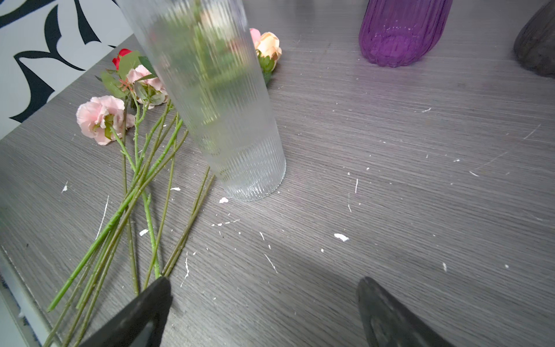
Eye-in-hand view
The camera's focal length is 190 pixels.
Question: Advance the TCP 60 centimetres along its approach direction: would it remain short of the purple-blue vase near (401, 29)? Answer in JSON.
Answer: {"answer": false}

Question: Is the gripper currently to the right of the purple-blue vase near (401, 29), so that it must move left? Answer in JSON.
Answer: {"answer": false}

